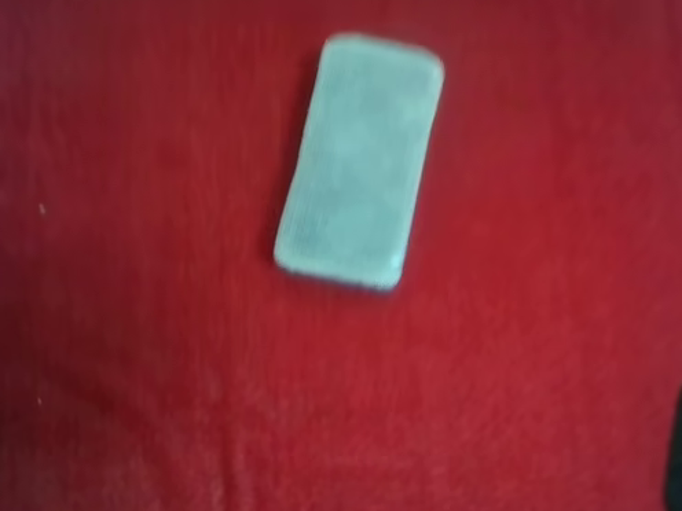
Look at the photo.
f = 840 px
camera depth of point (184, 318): 0.362 meters
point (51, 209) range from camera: 0.375 meters
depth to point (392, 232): 0.349 meters
